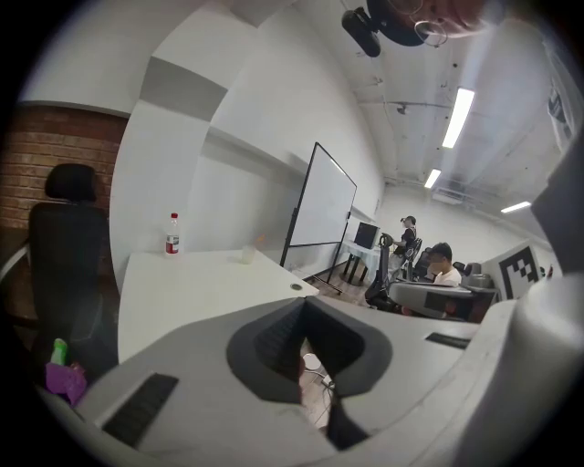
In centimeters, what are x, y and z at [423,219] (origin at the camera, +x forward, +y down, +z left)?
(349.5, -33.7, -410.6)

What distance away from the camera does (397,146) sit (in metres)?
2.497

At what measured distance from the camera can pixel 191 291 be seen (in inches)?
16.78

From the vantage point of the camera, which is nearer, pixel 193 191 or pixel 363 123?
pixel 193 191

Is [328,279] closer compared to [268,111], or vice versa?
[268,111]

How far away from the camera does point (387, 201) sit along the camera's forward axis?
413.6cm

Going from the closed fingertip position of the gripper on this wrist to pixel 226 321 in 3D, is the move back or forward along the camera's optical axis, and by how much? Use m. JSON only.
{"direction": "back", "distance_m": 0.048}

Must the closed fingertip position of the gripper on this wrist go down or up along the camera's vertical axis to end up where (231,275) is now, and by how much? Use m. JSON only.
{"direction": "down", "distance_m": 0.172}

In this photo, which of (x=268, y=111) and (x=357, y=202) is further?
(x=357, y=202)

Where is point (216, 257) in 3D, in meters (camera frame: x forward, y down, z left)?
(0.729, 0.163, 0.467)

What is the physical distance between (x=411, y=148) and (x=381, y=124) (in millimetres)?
1010

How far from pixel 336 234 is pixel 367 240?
1196mm

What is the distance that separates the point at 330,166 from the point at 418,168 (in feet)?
11.841

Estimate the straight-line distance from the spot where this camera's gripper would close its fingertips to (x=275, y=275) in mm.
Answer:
671

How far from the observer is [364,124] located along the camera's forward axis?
2092 mm

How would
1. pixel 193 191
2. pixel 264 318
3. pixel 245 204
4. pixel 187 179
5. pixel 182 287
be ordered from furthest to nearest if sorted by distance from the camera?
pixel 245 204, pixel 193 191, pixel 187 179, pixel 182 287, pixel 264 318

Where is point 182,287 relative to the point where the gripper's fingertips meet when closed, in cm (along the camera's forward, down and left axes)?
(31.2, 17.3, 45.0)

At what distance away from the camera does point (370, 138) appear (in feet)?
8.044

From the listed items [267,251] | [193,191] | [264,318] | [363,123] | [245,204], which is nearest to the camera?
[264,318]

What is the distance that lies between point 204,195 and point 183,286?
2.009 ft

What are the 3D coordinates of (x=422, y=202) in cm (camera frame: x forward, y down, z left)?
(353.8, -88.6, -415.5)

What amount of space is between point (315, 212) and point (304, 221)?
6.71 inches

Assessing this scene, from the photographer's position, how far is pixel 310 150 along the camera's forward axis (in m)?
1.272

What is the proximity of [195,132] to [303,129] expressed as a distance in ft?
3.112

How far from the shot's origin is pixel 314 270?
207.1cm

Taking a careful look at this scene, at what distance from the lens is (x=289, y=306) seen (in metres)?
0.088

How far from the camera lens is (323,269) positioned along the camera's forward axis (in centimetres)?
232.6
